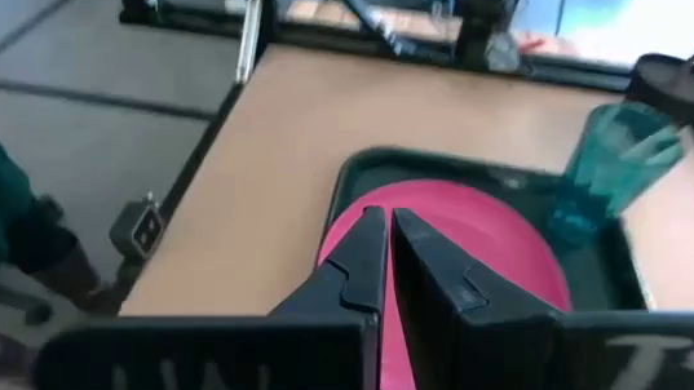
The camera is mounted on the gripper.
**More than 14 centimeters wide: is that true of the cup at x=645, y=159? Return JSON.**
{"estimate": false}

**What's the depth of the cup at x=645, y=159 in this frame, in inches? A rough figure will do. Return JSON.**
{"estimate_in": 17}

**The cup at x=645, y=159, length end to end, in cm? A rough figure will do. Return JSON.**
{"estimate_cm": 16}

